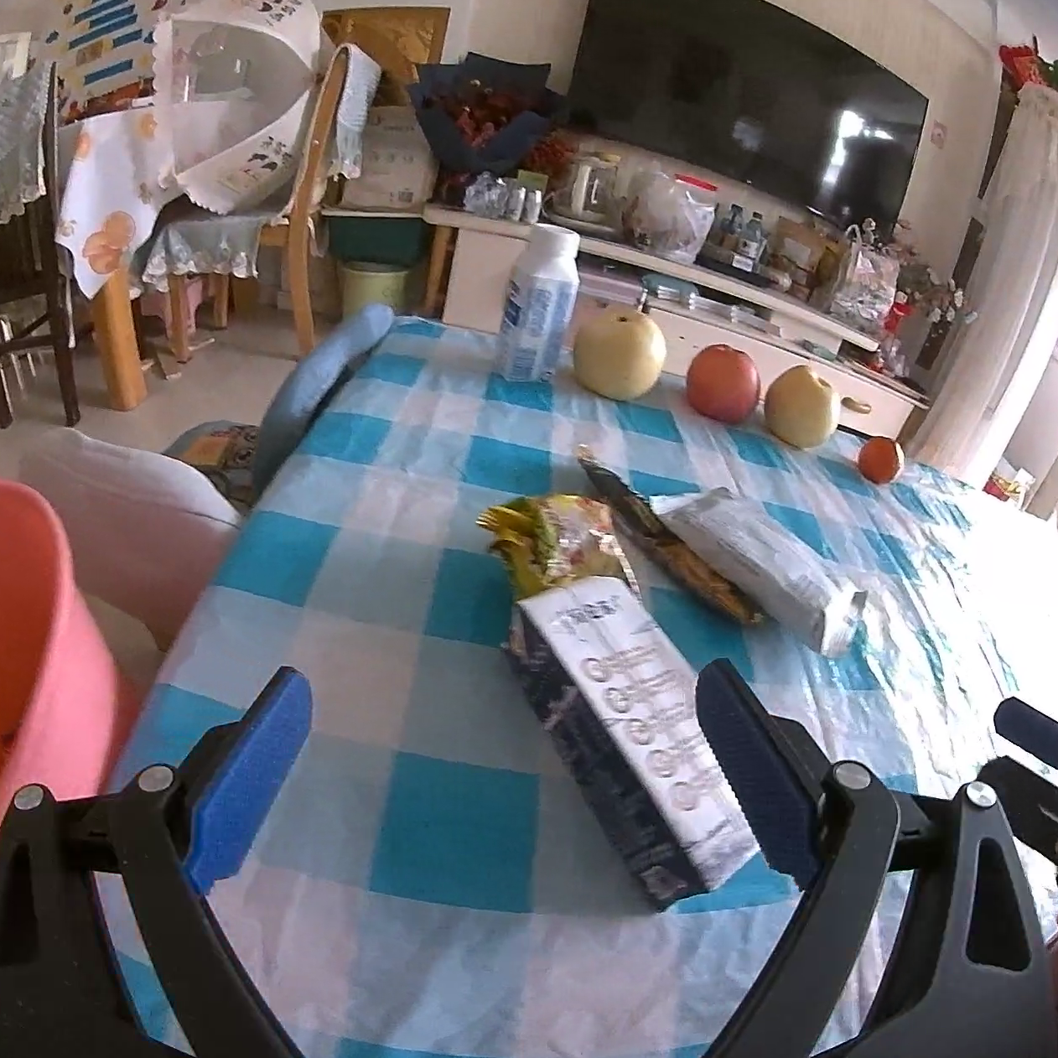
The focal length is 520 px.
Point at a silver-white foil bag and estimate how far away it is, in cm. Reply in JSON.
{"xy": [754, 561], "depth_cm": 25.3}
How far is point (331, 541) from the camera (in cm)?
25.3
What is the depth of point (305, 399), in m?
0.35
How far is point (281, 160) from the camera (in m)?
0.92
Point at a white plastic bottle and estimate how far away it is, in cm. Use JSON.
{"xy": [541, 309], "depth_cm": 38.5}
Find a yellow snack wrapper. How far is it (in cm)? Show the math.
Location: (553, 536)
Endpoints: (492, 552), (616, 539)
Span in the image = √((616 - 492)² + (552 - 539)²) = 125 px
Physical span ≈ 5.7 cm
Distance = focal length × physical span / span in the image = 520 × 5.7 / 125 = 23.7 cm
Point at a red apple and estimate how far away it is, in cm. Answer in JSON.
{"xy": [721, 385], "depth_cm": 42.7}
